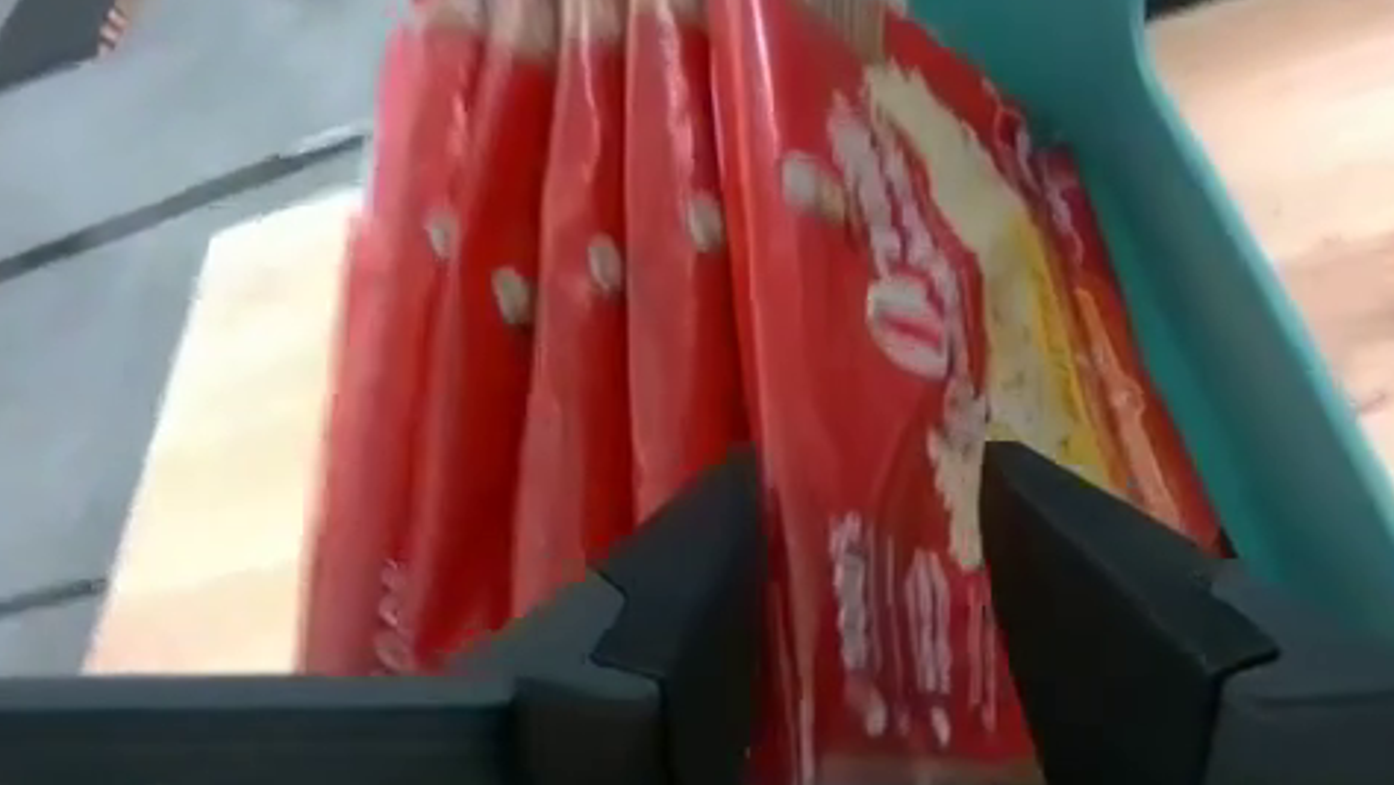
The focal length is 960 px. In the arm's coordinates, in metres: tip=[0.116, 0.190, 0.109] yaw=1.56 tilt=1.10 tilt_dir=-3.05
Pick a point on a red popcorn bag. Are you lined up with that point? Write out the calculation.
Red popcorn bag: pixel (430, 60)
Where the gripper would land, going straight down: (870, 485)
Offset right in the image ≈ -0.063 m
Offset up in the image ≈ 0.074 m
Image right, in the arm's axes = (cos(yaw), sin(yaw)) = (cos(1.56), sin(1.56)) = (0.011, 1.000)
Image up, in the arm's axes = (-sin(yaw), cos(yaw)) = (-1.000, 0.011)
Move = offset right * image right + offset up * image up = -0.063 * (0.011, 1.000) + 0.074 * (-1.000, 0.011) = (-0.075, -0.062) m
Goal = tip + move = (0.116, 0.190) + (-0.075, -0.062) = (0.041, 0.128) m
Distance to move = sqrt((-0.075)^2 + (-0.062)^2) = 0.097 m
Lined up (within 0.02 m)? 0.097 >= 0.02, so no
